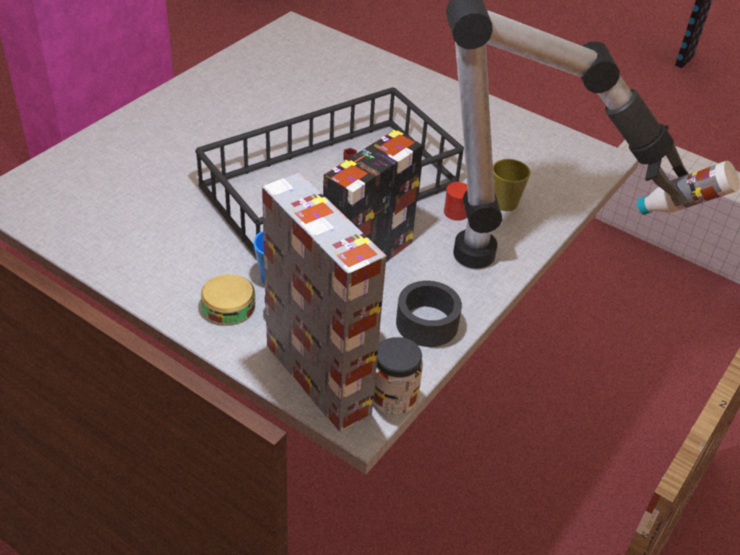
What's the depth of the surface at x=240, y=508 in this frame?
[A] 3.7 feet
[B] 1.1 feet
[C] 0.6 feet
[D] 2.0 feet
A

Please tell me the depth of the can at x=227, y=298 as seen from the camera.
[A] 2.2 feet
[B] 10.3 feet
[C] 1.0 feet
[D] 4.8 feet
D

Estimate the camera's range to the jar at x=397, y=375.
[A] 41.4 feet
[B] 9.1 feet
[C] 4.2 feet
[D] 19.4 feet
C

